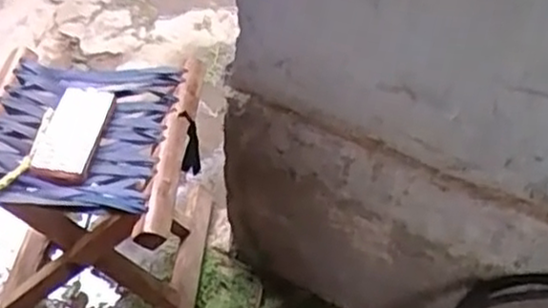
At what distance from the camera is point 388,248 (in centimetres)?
75.5

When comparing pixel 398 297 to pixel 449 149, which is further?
pixel 398 297

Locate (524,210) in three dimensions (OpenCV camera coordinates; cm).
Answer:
(22.2, 5.0, 65.4)

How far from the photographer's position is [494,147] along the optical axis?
0.644m

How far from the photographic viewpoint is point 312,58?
2.265 feet

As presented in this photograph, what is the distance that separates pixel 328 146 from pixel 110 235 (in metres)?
0.238

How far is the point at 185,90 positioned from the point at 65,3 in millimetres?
654

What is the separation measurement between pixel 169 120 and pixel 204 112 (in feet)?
1.187

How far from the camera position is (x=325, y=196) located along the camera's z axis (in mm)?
762

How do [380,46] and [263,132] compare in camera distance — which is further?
[263,132]

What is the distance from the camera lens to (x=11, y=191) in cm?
65.8

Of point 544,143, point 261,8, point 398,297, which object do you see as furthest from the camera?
point 398,297

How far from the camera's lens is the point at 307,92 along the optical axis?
0.715 metres

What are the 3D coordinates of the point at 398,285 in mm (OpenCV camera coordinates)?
(133, 142, 785)

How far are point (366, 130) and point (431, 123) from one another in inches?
2.46

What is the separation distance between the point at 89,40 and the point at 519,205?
824 mm

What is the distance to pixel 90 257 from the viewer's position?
745 millimetres

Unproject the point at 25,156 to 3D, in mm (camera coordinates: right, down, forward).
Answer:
(-252, 3, 705)

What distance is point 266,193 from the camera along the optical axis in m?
0.805

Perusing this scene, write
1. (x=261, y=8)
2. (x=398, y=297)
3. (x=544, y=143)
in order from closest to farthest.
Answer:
(x=544, y=143) → (x=261, y=8) → (x=398, y=297)

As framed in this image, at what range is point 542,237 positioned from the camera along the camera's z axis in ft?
2.143

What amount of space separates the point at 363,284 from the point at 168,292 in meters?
0.224
